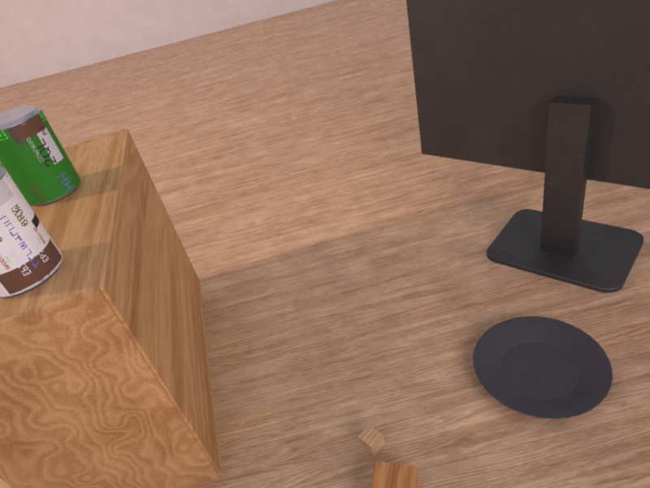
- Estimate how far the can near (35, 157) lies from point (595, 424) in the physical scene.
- approximately 76.2cm
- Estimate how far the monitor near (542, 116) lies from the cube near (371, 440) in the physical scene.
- approximately 53.6cm
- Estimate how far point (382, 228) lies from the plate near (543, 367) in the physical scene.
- approximately 44.4cm
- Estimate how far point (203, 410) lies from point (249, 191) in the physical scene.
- approximately 71.2cm
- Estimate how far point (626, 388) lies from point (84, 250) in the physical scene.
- approximately 67.7cm
